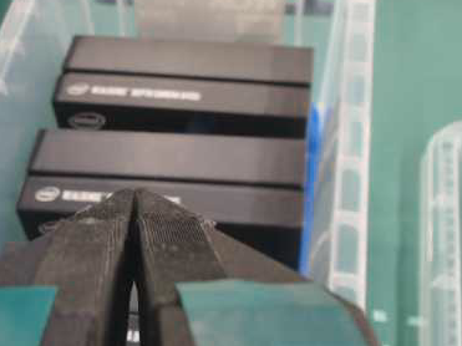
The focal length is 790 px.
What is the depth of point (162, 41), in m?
0.49
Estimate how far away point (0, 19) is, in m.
0.70
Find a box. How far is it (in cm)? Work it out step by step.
Pixel: (91, 101)
Endpoints: (54, 99), (307, 110)
Size in pixels = √((307 - 54)² + (110 - 99)²) = 253 px
Actual size ≈ 14.4 cm
Distance from the camera = focal length · actual size / size in pixels = 790 · 14.4 / 253 = 45.0 cm
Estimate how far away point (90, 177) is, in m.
0.42
